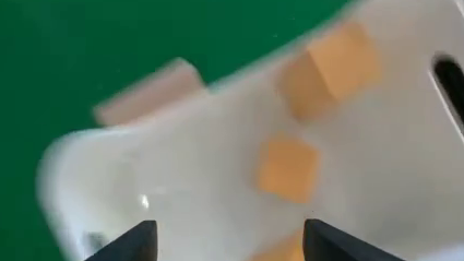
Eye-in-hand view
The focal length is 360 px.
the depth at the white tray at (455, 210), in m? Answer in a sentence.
Seen from the camera, the white tray at (455, 210) lies at a depth of 0.206 m.
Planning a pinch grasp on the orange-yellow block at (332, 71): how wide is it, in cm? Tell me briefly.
Measured across, the orange-yellow block at (332, 71) comes to 3.2 cm.
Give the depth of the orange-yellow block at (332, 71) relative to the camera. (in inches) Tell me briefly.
The depth of the orange-yellow block at (332, 71) is 6.7 in.
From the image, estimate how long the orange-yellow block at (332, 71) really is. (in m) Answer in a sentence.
The longest side of the orange-yellow block at (332, 71) is approximately 0.055 m.
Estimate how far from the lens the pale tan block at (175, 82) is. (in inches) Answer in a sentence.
Along the camera's viewing axis, the pale tan block at (175, 82) is 8.9 in out.
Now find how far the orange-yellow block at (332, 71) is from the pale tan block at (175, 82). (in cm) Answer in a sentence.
The Euclidean distance from the pale tan block at (175, 82) to the orange-yellow block at (332, 71) measures 9.8 cm.
